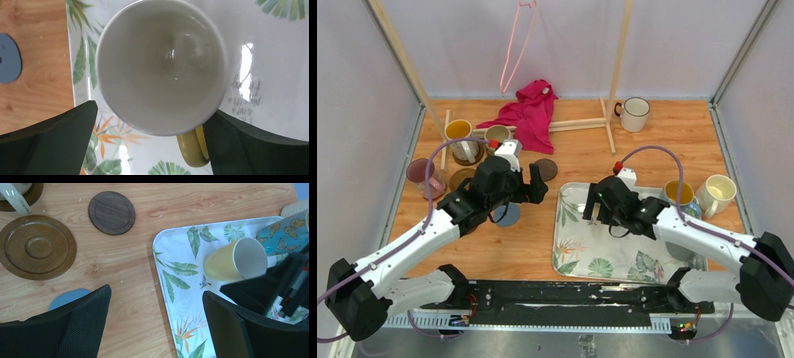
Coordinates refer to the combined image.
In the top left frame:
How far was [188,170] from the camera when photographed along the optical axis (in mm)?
231

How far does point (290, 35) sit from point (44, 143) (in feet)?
0.681

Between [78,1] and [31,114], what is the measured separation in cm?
21.5

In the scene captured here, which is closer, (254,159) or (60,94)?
(254,159)

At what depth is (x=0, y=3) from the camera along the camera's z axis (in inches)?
10.38

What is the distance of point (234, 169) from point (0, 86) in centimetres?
39.1

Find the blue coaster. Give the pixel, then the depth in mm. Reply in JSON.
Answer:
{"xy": [2, 57], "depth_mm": 289}

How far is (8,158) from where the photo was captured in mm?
61

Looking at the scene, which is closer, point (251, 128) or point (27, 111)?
point (251, 128)

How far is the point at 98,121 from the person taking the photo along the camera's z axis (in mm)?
258

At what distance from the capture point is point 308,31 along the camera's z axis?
0.156 m

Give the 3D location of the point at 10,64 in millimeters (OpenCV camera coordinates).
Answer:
(-241, -39, 288)

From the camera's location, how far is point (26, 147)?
0.229ft

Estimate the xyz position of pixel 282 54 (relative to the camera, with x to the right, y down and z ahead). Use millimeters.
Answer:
(122, -31, 166)

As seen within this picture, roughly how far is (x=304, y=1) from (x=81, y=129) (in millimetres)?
212

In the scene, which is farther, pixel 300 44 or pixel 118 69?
pixel 300 44

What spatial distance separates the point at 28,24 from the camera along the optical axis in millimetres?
259

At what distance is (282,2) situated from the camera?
156mm

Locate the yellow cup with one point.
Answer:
[161, 63]
